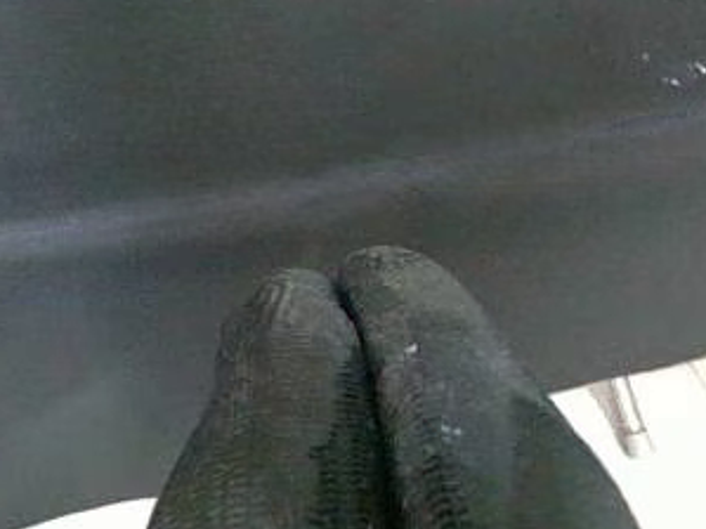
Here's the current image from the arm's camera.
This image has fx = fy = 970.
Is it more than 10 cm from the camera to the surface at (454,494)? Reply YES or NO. NO.
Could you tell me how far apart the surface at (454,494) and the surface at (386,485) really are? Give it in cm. 0.7 cm.
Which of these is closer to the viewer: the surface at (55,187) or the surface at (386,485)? The surface at (386,485).
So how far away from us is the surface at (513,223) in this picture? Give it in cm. 22.5 cm.
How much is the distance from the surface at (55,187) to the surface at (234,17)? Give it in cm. 6.3 cm.
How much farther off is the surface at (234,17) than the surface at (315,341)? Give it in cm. 15.1 cm.
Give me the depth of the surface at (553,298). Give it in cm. 25.2 cm.
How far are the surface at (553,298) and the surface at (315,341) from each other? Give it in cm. 18.4 cm.
